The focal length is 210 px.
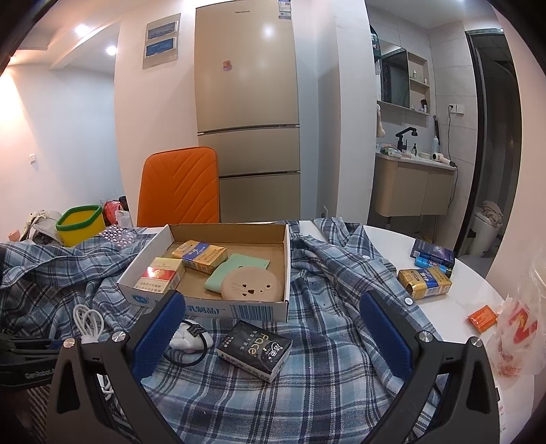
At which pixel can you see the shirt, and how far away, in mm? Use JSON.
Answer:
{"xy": [307, 376], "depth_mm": 165}

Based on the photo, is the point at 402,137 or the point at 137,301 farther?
the point at 402,137

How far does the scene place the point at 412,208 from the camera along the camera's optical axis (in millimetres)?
1258

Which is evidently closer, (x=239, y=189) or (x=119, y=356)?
(x=119, y=356)

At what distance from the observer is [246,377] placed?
0.167 m

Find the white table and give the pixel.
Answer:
(471,290)

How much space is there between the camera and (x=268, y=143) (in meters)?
0.974

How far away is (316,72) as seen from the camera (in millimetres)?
1215

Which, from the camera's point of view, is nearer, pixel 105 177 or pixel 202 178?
pixel 202 178

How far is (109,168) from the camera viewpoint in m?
2.398

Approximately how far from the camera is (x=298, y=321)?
232mm

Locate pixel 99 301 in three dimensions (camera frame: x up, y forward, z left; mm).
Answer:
(-104, 214, 252)

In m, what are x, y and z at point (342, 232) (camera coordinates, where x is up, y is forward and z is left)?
(-0.004, 0.402, -0.138)

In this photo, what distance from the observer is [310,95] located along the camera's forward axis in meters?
1.307

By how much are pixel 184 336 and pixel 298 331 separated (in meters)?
0.122

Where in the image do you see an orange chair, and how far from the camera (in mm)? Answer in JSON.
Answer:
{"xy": [181, 188], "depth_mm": 648}

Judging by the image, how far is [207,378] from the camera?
16.2 centimetres

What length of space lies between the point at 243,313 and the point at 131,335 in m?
0.174

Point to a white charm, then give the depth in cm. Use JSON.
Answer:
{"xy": [186, 340], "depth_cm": 18.2}

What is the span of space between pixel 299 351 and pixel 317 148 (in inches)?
60.79

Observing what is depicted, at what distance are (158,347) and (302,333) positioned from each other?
0.165 m

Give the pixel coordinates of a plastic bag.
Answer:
(515, 328)

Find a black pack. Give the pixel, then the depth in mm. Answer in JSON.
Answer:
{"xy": [254, 348], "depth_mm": 178}
